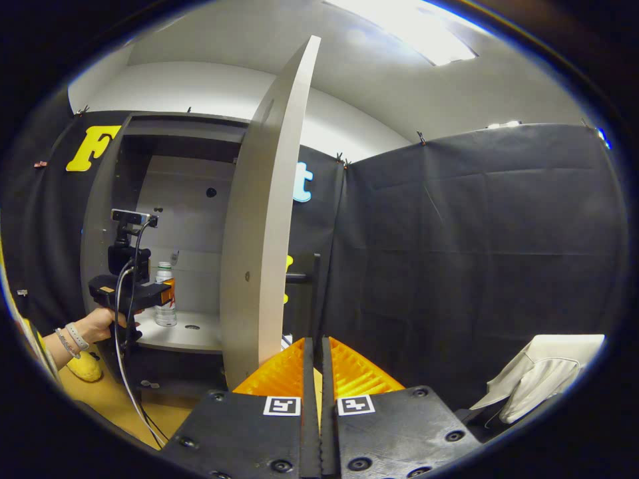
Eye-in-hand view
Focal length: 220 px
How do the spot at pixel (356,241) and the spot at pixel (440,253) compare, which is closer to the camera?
The spot at pixel (440,253), it seems.
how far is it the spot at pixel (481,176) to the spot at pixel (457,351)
Roughly 668 millimetres in a straight line.
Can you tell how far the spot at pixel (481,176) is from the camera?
547 millimetres from the camera.
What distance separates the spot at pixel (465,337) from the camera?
Depth: 497 millimetres.
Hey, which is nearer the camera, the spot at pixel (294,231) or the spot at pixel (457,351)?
The spot at pixel (457,351) sits closer.
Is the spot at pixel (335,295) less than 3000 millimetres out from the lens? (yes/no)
yes
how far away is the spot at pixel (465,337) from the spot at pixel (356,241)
It's about 687 millimetres.
